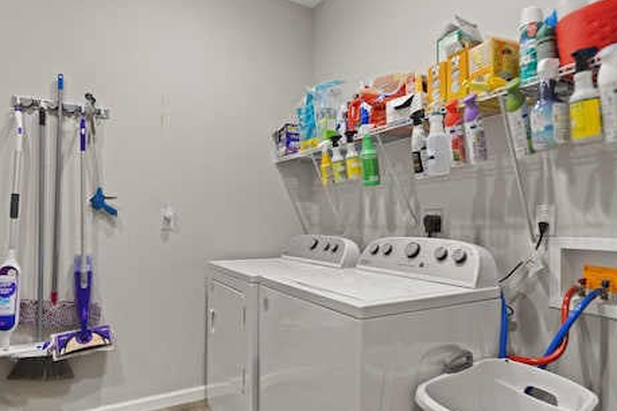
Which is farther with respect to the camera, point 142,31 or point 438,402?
point 142,31

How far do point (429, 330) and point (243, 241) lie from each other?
1.61 meters

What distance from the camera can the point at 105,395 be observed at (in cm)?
217

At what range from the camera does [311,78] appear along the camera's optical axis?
2953 mm

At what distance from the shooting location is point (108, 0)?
2307 mm

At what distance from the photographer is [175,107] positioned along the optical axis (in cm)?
245

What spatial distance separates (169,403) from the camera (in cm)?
232

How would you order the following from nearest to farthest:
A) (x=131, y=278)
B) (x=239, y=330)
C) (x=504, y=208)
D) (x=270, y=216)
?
(x=504, y=208) < (x=239, y=330) < (x=131, y=278) < (x=270, y=216)

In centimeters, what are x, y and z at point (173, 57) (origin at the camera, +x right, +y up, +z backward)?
(-82, 90, -247)

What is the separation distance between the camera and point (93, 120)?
2.21 metres

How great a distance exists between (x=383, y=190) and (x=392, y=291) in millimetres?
964

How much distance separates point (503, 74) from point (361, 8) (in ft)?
4.55

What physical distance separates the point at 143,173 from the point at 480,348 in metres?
1.99

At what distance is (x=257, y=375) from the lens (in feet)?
5.57

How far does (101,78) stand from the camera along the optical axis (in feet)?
7.44

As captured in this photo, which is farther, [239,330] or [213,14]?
[213,14]

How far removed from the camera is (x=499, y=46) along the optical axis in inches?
52.9

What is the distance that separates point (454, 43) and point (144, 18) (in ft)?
5.99

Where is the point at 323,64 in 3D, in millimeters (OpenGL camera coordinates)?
(110, 981, -2823)

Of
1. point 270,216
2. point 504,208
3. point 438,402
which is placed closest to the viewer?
point 438,402

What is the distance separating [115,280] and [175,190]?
2.06 feet

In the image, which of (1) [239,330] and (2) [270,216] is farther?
(2) [270,216]

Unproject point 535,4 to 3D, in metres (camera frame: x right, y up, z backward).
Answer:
(0.83, 0.73, -1.49)
